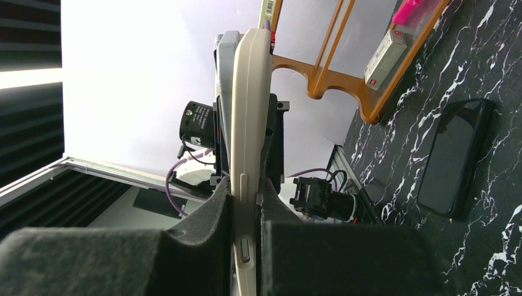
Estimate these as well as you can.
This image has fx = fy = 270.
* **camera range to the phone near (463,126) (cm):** 33.0
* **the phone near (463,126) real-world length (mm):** 148
